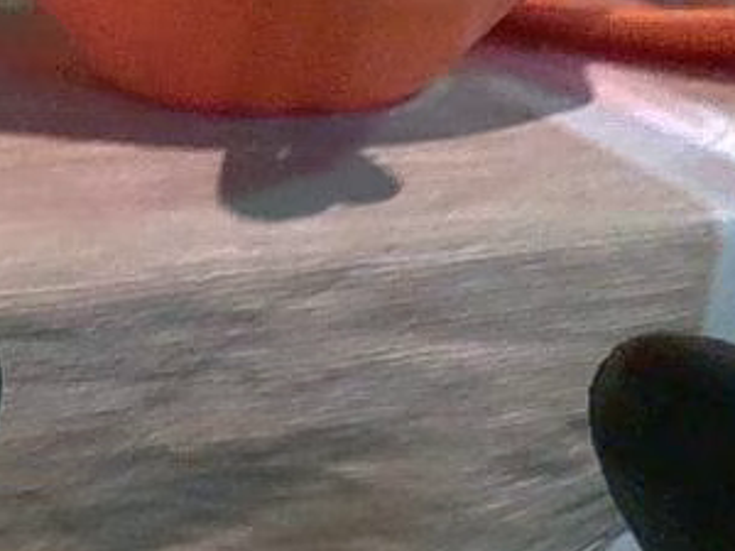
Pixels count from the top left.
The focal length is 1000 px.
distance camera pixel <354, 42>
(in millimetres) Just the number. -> 213
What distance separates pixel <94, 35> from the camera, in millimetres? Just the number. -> 219
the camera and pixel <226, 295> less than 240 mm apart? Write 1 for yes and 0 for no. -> 1
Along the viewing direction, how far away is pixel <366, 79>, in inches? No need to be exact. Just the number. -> 9
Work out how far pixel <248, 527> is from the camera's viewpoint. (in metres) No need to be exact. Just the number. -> 0.19
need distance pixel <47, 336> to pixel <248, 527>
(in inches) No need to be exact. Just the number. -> 2
